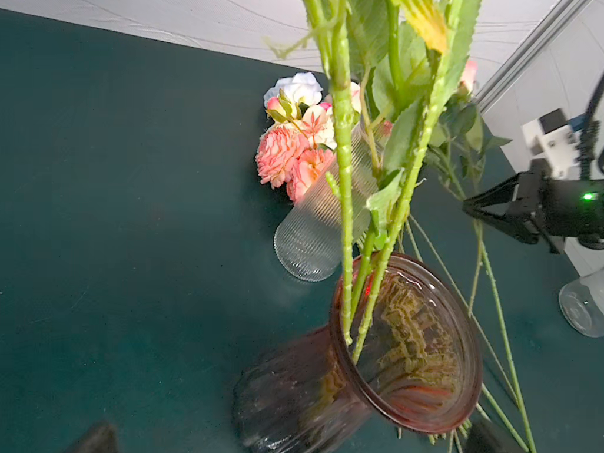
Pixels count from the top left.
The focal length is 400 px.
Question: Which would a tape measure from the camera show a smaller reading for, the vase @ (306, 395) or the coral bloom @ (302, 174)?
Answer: the vase

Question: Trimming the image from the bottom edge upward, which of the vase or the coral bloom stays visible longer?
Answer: the coral bloom

